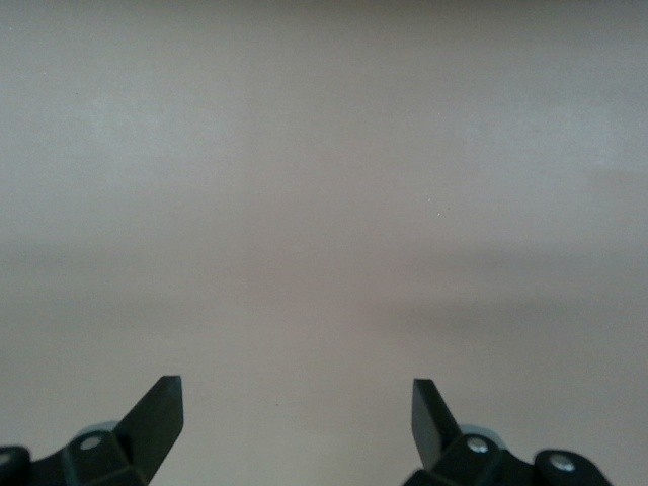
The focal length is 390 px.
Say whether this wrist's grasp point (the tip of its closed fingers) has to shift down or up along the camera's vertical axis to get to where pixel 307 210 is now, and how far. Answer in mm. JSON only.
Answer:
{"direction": "up", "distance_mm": 106}

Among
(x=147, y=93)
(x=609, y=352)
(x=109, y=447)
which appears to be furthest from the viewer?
(x=609, y=352)

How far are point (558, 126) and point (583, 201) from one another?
0.353ft

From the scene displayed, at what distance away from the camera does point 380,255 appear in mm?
535

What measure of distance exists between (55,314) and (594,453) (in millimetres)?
815

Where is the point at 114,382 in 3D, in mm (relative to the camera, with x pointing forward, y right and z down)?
(569, -310, 202)

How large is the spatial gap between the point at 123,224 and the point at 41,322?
0.192m

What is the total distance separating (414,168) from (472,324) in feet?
0.766

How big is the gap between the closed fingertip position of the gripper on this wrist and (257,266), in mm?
385

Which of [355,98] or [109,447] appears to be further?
[355,98]

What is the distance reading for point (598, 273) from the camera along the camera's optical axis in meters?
0.538

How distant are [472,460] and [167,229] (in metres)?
0.507

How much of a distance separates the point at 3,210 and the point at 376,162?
508mm

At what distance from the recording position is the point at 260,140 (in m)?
0.511

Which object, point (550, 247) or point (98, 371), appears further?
point (98, 371)

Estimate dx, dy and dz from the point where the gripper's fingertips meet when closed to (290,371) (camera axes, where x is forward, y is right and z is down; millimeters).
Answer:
(400, -42, 123)

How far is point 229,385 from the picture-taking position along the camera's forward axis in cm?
56.9

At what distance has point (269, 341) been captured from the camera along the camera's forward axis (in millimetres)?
557

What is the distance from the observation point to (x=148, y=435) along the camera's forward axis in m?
0.121

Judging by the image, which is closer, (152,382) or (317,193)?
(317,193)

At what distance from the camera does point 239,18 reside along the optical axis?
48.6cm

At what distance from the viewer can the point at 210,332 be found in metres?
0.555

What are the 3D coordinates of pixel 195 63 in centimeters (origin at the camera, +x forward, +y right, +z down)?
(49.5, -16.6, -23.1)

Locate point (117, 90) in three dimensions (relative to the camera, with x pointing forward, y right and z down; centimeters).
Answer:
(50.0, -26.9, -19.9)

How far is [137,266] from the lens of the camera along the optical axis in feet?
1.770

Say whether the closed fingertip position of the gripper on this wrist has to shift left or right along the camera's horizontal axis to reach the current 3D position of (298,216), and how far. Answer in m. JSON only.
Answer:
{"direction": "left", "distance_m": 0.027}

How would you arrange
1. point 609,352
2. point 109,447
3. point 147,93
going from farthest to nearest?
point 609,352 → point 147,93 → point 109,447
